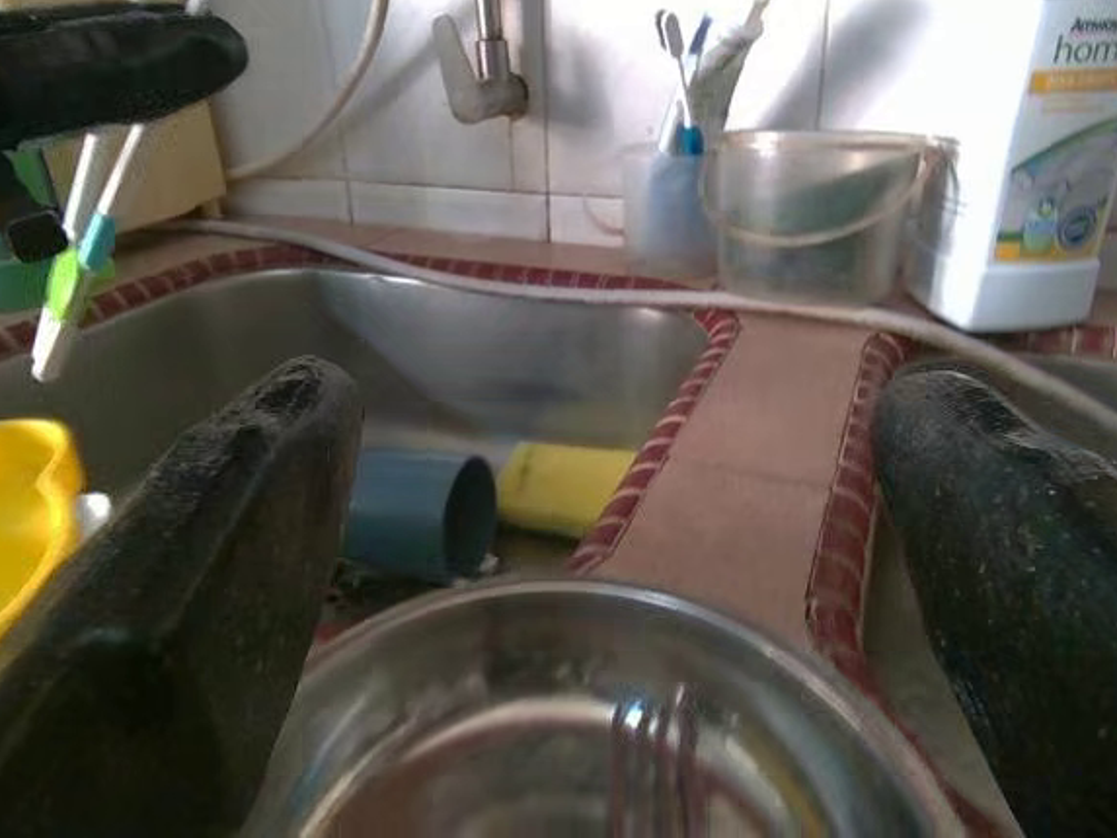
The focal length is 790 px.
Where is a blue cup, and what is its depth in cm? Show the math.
Location: (423, 517)
Endpoints: (410, 575), (435, 455)
Size in pixels = √((435 − 410)² + (575 − 455)²) = 123 px
Physical size ≈ 7.2 cm
Depth = focal length × physical size ÷ size in pixels = 790 × 7.2 ÷ 123 = 46.2 cm
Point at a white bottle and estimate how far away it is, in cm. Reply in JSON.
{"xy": [1008, 262], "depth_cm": 38.6}
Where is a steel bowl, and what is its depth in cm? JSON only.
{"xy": [527, 710], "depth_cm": 19.0}
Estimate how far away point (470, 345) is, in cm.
56.1
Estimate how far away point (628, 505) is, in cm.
28.5
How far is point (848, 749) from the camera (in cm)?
15.6
